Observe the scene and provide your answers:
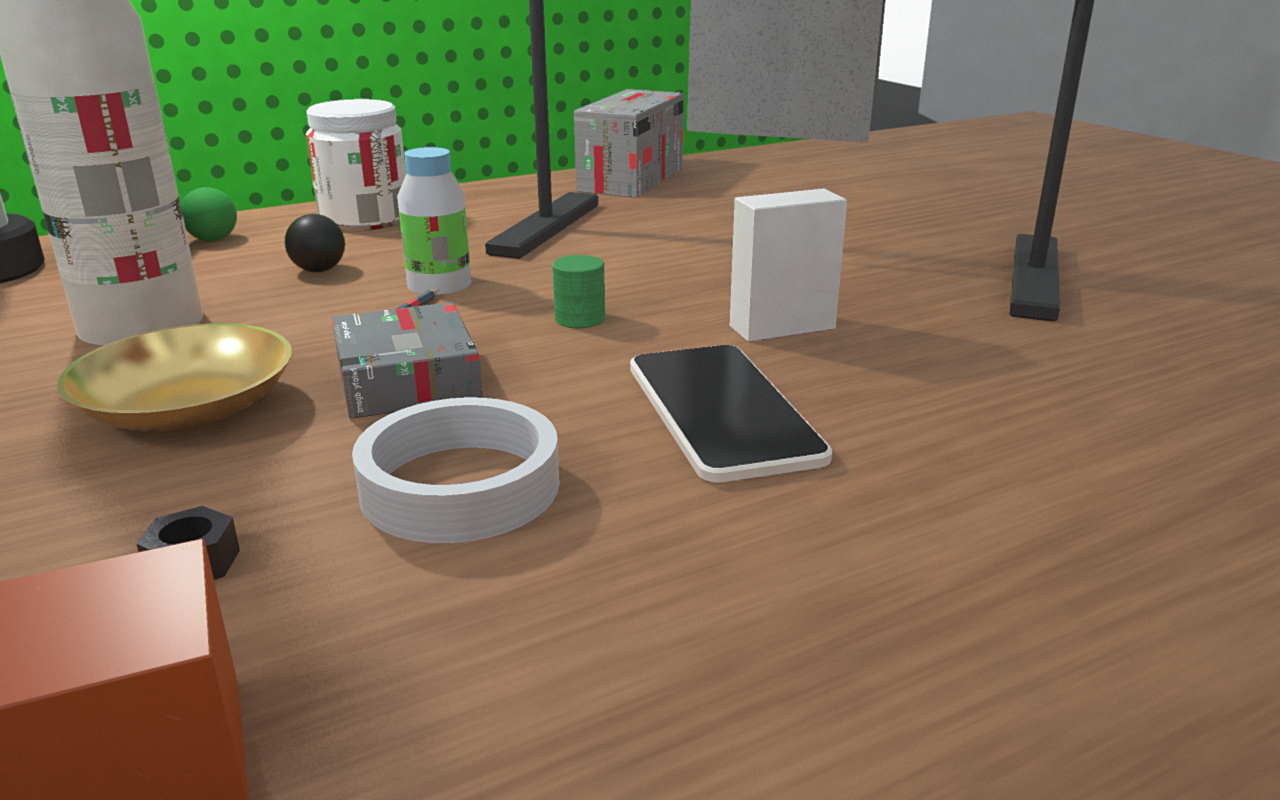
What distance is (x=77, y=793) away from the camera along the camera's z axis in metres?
0.275

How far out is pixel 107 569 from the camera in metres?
0.309

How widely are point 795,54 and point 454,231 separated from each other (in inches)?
10.62

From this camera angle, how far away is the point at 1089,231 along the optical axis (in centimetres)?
83.4

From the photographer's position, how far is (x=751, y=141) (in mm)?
1543

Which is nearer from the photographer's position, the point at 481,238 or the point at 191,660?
the point at 191,660

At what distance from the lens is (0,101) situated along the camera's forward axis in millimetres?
1069

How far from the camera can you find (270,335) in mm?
571

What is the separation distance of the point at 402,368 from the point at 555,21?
92.8cm

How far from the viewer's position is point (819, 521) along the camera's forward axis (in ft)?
1.455

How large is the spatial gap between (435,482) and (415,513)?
5.1cm

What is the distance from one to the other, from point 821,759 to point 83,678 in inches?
8.53

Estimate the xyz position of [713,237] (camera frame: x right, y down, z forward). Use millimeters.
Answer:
(60, -133, 821)

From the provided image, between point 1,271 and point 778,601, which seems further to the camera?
point 1,271

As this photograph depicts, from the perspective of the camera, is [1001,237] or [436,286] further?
[1001,237]

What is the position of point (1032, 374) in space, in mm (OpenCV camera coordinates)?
(228, -15, 581)

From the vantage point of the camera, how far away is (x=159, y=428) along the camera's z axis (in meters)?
0.499
